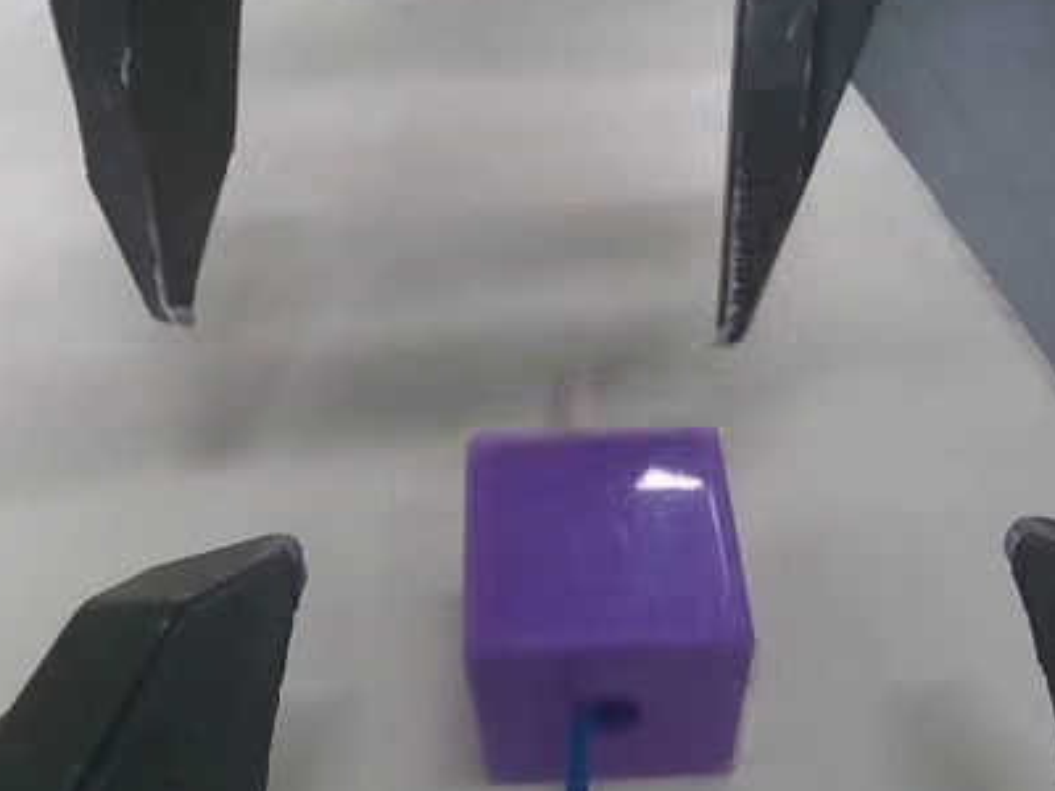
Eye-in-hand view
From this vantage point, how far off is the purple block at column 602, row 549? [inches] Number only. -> 4.2
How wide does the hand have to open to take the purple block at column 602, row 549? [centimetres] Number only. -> 2.8
